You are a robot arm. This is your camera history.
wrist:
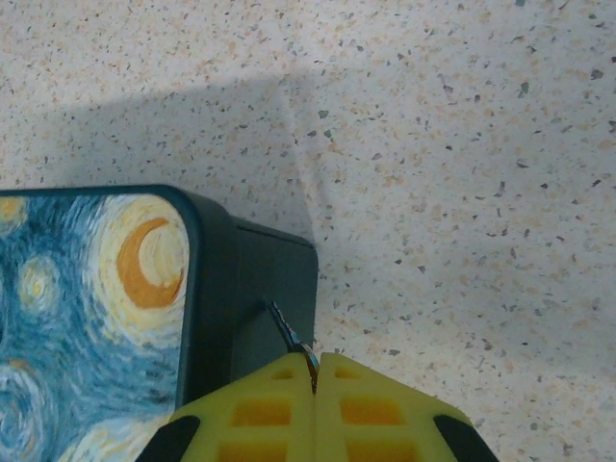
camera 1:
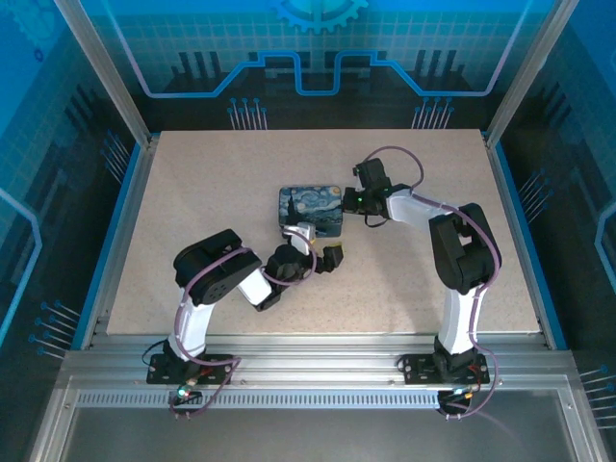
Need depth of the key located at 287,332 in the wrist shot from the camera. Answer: 10.2 centimetres.
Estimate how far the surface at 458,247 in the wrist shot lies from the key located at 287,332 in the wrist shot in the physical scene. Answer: 6.7 centimetres.
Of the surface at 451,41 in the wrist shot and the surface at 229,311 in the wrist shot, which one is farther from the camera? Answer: The surface at 451,41 in the wrist shot.
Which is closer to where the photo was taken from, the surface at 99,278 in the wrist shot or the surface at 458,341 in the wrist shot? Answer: The surface at 99,278 in the wrist shot.
